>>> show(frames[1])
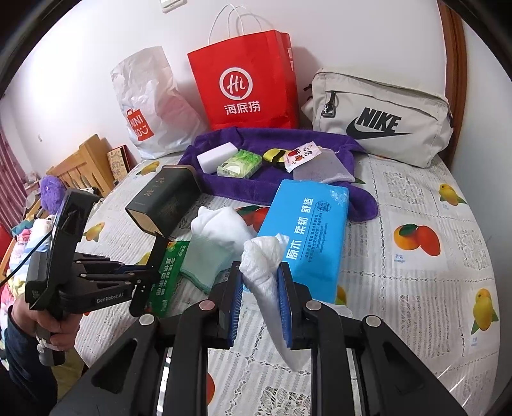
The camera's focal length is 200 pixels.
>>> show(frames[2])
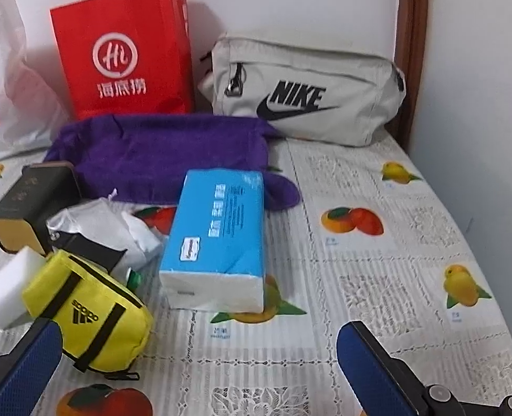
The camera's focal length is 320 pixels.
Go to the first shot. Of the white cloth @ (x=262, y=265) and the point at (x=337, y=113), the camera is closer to the white cloth @ (x=262, y=265).
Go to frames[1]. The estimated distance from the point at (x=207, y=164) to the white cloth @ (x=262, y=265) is 31.0 cm.
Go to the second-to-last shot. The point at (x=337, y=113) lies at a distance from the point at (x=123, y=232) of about 50.6 cm.
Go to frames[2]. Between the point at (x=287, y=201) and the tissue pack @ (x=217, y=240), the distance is 15.7 cm.
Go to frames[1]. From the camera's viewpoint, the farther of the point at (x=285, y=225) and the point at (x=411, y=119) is the point at (x=411, y=119).
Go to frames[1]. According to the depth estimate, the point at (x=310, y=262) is 16.2 cm from the camera.
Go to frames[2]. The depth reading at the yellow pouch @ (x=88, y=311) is 23.2 cm.
